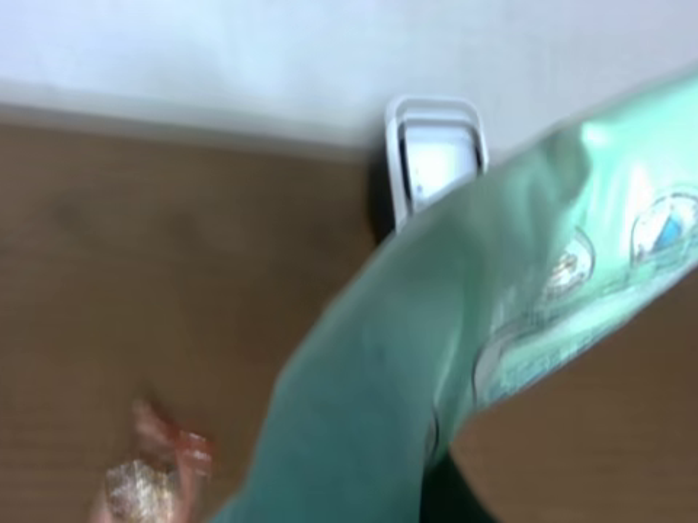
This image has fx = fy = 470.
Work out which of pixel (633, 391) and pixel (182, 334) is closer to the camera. Pixel (182, 334).
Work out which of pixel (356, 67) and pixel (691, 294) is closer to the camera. Pixel (356, 67).
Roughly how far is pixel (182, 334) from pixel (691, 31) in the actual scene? Approximately 45.0 centimetres.
